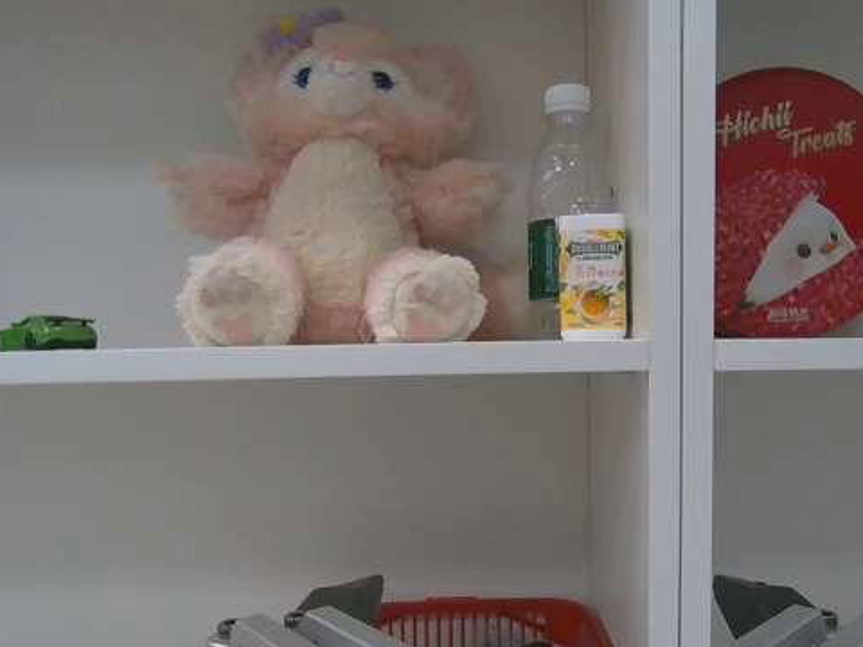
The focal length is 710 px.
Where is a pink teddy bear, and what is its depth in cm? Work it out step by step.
Position in the image: (353, 119)
Endpoints: (166, 180), (497, 173)
Apparent size = √((497 - 166)² + (180 - 173)²) = 331 px
Physical size ≈ 23.8 cm
Distance = focal length × physical size / apparent size = 710 × 23.8 / 331 = 51.1 cm
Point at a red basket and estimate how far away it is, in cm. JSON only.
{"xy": [464, 622], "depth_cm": 64.4}
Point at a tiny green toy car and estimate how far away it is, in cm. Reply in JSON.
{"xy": [40, 331], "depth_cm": 43.6}
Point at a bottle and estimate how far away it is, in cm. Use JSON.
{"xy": [569, 182], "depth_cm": 48.4}
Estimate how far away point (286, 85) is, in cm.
51.8
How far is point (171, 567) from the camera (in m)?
0.641
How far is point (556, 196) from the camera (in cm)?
48.4
